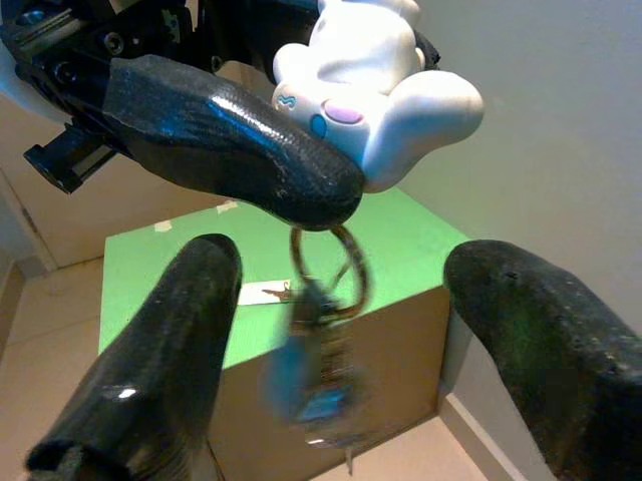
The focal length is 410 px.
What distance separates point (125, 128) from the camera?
8.3cm

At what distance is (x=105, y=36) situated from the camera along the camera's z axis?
10.3 cm

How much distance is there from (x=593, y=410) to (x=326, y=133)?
0.071 meters

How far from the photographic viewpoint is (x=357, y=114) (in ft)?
0.298

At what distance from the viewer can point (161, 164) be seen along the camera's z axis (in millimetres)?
87

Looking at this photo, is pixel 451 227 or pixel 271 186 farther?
pixel 451 227

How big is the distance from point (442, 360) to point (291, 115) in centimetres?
85.2

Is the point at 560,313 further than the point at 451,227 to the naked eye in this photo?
No

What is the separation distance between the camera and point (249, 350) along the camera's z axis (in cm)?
52.4

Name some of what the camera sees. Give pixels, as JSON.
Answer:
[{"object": "ring", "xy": [331, 263]}, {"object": "keys", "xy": [319, 386]}]

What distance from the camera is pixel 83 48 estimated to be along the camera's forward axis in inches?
3.96

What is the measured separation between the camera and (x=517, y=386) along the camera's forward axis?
7.5 centimetres

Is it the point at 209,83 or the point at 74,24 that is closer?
the point at 209,83

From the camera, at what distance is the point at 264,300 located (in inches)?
23.49

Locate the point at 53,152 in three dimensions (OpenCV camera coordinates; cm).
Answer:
(-7.6, -2.4, 11.3)

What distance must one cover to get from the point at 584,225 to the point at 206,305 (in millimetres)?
535

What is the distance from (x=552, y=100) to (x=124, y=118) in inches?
21.00

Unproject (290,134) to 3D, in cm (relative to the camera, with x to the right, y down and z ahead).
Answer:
(-0.6, -2.0, 7.6)
